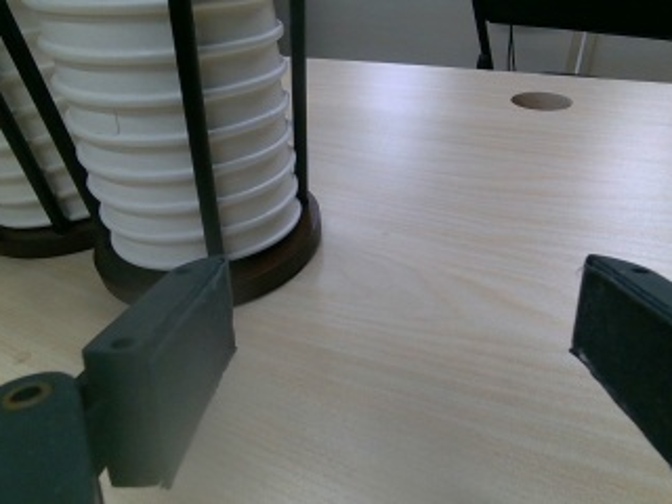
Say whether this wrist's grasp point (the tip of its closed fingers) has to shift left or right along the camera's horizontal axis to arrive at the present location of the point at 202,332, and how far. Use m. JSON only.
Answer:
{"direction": "left", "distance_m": 0.041}

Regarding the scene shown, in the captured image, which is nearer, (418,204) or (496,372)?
(496,372)

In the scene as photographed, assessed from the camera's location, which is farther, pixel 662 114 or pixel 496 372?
pixel 662 114

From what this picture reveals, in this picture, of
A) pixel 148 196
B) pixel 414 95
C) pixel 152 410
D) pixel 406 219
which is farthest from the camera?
pixel 414 95

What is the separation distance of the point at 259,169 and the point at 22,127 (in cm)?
11.4

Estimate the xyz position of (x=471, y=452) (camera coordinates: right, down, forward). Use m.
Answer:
(0.041, 0.060, 0.134)

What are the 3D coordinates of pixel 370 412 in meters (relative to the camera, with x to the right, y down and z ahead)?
(0.012, 0.052, 0.148)

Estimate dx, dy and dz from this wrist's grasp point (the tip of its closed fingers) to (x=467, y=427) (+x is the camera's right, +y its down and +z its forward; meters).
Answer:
(0.025, 0.049, 0.029)

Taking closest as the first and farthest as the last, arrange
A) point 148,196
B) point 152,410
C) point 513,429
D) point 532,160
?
1. point 152,410
2. point 513,429
3. point 148,196
4. point 532,160

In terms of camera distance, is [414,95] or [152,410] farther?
[414,95]

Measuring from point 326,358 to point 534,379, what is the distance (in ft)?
0.241

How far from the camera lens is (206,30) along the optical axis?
149mm

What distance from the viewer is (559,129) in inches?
12.67

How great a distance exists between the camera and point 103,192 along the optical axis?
0.605ft

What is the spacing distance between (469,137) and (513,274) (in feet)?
0.511

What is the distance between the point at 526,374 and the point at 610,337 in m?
0.075

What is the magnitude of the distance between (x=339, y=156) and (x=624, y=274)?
0.799 feet

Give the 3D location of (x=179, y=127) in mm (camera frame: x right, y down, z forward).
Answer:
(-53, -43, 160)

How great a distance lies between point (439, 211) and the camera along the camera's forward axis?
9.63 inches

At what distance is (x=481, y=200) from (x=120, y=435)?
0.722 ft

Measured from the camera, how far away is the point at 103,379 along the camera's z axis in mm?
67

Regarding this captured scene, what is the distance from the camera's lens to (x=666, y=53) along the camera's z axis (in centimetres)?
124.4

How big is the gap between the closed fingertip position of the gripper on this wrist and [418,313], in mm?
75

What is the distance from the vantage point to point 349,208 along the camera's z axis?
0.253 m

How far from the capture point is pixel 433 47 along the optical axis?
1552mm

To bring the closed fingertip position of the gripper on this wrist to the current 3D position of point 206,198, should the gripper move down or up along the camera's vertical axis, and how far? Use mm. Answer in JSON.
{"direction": "up", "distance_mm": 26}

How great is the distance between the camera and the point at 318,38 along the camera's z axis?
5.803ft
